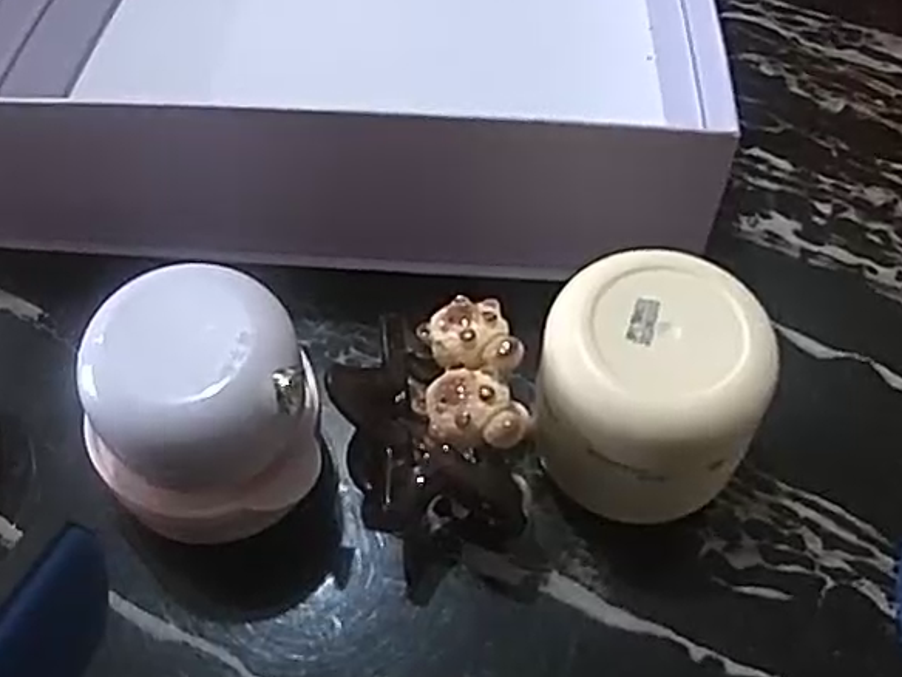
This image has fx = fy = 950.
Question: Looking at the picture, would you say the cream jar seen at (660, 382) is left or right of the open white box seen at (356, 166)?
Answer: right

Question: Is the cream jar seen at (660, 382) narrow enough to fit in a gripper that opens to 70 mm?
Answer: yes

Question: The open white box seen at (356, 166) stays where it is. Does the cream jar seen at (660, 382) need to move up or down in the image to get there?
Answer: up

